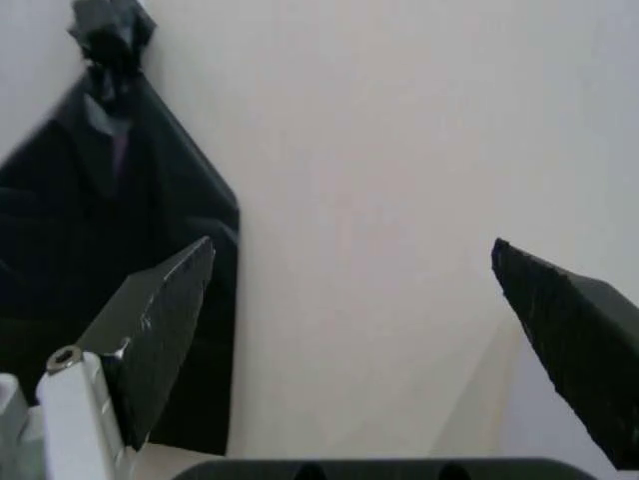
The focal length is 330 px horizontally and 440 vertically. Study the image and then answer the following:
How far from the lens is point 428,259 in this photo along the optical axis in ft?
1.369

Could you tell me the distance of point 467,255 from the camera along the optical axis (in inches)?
16.44

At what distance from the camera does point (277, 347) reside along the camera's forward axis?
16.87 inches

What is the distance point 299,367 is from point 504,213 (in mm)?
305

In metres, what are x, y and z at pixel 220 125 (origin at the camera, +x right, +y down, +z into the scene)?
(-0.117, -0.106, 0.393)

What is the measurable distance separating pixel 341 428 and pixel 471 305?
214 mm

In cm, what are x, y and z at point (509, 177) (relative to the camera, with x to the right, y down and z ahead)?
(24.2, -6.1, 40.6)

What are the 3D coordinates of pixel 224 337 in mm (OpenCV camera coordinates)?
(-114, 88, 401)

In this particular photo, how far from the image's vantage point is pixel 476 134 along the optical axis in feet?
1.307

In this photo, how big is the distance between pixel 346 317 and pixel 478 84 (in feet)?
0.883

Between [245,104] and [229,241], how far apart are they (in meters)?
0.125

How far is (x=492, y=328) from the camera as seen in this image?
43.1 cm

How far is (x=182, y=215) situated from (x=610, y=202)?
0.538 metres

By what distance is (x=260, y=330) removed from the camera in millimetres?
426

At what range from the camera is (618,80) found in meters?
0.392

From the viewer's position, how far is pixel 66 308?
0.401m

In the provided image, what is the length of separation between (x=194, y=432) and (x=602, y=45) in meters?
0.617

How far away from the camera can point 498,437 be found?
1.482 feet
